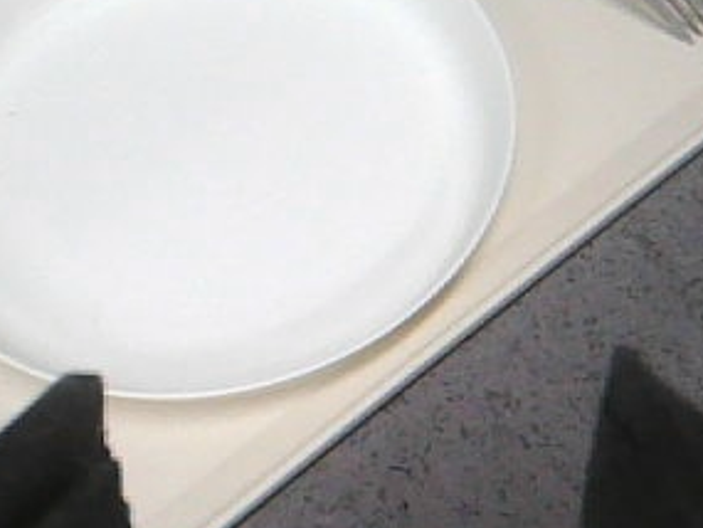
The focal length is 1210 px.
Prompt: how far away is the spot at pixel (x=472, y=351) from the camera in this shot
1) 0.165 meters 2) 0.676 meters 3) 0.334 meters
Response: 3) 0.334 meters

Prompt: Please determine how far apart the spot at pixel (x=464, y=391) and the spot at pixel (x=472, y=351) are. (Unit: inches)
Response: 0.5 inches

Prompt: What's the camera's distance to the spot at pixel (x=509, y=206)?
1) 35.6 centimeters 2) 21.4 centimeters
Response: 1) 35.6 centimeters

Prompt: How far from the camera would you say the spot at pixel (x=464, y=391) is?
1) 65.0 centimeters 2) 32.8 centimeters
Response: 2) 32.8 centimeters

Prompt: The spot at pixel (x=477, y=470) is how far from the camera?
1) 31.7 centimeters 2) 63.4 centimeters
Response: 1) 31.7 centimeters

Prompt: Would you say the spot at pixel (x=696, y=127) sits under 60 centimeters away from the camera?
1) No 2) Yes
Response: 2) Yes

